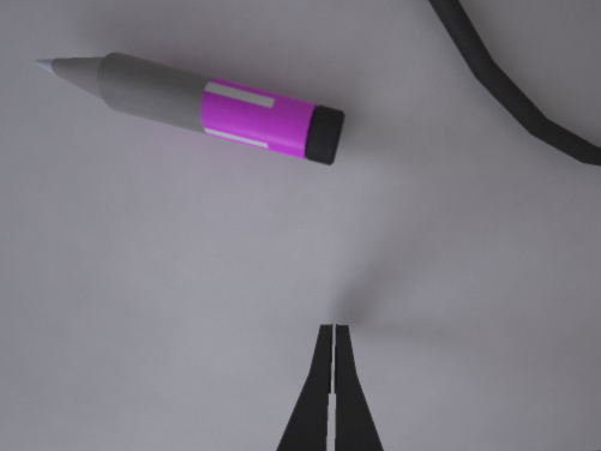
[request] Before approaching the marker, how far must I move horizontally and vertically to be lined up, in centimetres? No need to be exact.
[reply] 3 cm left, then 9 cm up
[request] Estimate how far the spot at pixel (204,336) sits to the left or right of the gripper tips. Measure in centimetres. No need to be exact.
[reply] 6 cm left
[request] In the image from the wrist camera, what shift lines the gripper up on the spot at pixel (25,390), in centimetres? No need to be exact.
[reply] 17 cm left, then 6 cm down
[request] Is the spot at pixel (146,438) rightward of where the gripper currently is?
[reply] no
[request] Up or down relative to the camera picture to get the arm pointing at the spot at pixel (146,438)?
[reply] down
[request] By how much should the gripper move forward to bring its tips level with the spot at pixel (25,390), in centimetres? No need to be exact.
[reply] about 1 cm
